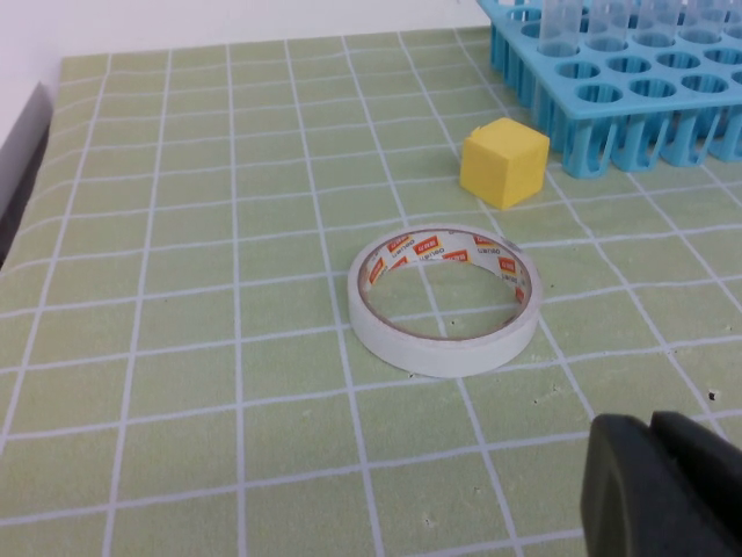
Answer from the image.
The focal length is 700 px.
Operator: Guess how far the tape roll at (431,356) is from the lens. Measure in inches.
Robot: around 12.1in
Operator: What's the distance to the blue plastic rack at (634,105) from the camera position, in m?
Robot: around 0.400m
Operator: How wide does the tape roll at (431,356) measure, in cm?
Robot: around 8.9cm
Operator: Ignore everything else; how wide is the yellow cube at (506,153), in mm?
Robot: around 55mm
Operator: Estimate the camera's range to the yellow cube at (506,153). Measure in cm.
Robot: around 39.4cm
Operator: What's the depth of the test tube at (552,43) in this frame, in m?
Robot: around 0.460m
